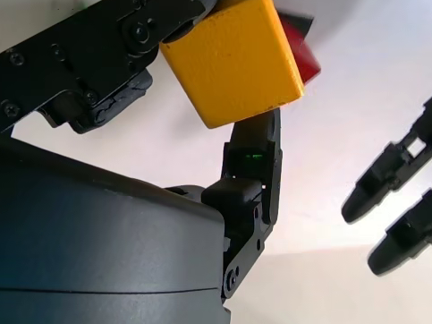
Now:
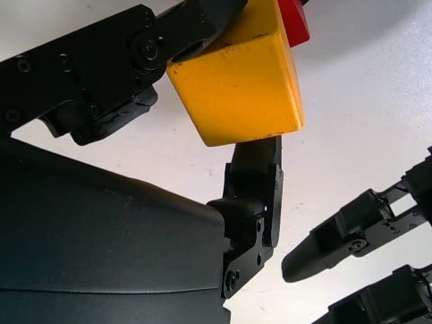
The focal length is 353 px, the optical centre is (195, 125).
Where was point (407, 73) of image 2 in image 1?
[390, 47]
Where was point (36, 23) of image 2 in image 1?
[124, 117]
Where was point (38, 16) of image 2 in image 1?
[124, 113]
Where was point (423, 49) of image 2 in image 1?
[396, 30]
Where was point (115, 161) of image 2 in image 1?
[197, 177]
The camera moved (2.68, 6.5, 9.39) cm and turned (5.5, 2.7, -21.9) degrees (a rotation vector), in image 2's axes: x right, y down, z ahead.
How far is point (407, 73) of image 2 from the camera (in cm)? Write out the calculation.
Same point in image 1: (390, 47)
Lens distortion: small
With the camera's turn undone = (390, 47) rotated by (-5.5, -2.7, 21.9) degrees = (376, 155)
Shift in y = 155 − 73 = 82 px
Pixels from centre = 155 − 125 = 30 px
Depth = (focal length × move down − pixels from centre × move ahead) ÷ shift = (353 × 6.5 − 30 × 9.39) ÷ 82 = (2294.5 − 281.7) ÷ 82 = 2012.8 ÷ 82 = 24.5 cm
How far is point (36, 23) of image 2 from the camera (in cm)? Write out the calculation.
Same point in image 1: (124, 117)
Lens distortion: small
With the camera's turn undone = (124, 117) rotated by (-5.5, -2.7, 21.9) degrees = (109, 121)
Shift in y = 121 − 23 = 98 px
Pixels from centre = 121 − 125 = -4 px
Depth = (focal length × move down − pixels from centre × move ahead) ÷ shift = (353 × 6.5 − (-4) × 9.39) ÷ 98 = (2294.5 − (-37.56)) ÷ 98 = 2332.06 ÷ 98 = 23.8 cm
